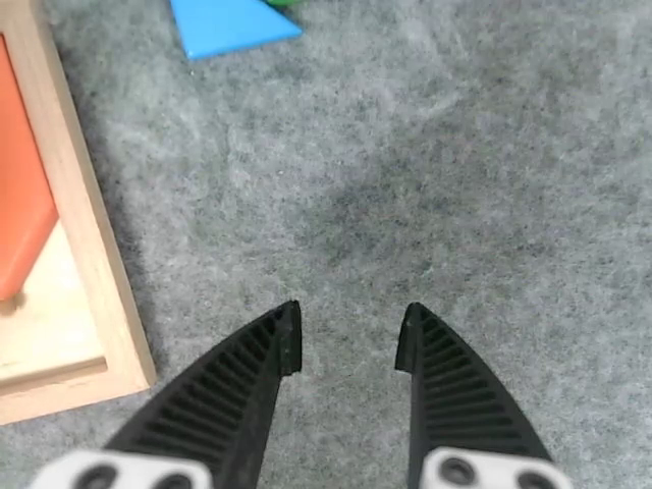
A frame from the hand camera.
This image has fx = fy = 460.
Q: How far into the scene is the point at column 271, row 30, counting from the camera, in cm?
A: 13.6 cm
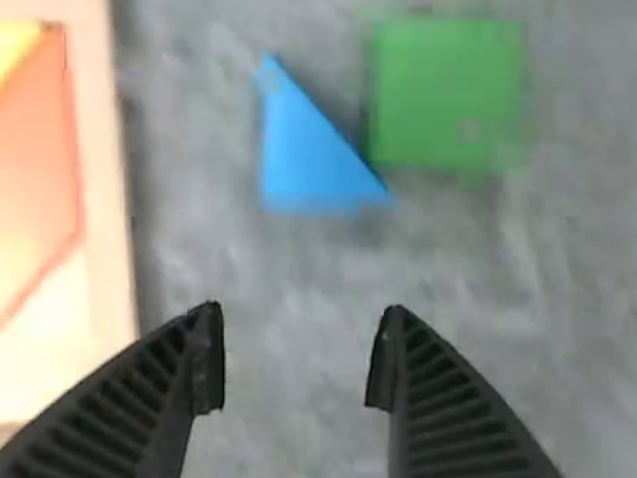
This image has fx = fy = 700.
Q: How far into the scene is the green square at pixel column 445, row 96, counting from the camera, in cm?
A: 17.4 cm
